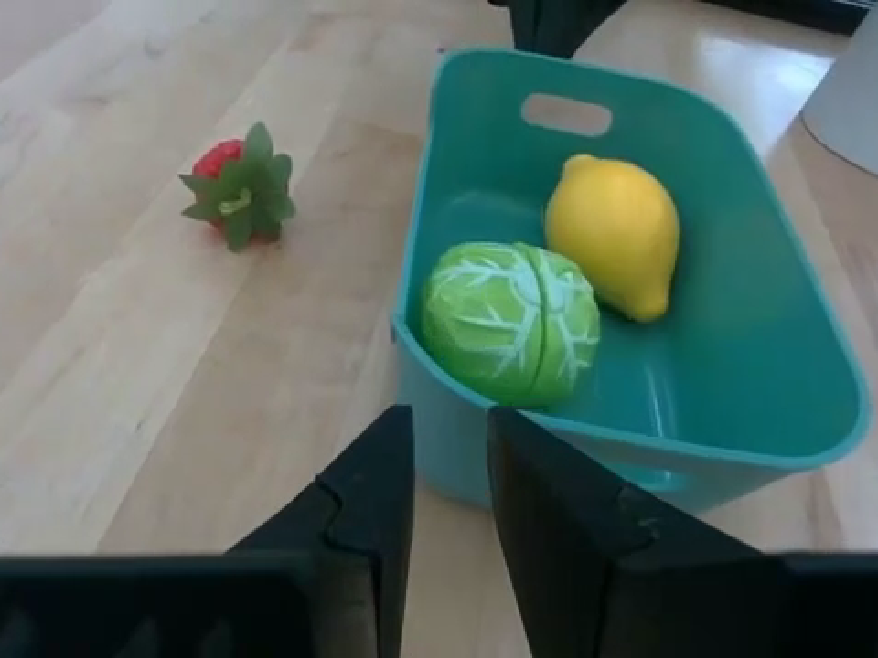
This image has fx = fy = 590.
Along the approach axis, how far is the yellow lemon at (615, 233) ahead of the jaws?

10.4 centimetres.

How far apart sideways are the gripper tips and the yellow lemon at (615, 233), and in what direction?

Right by 6.2 centimetres.

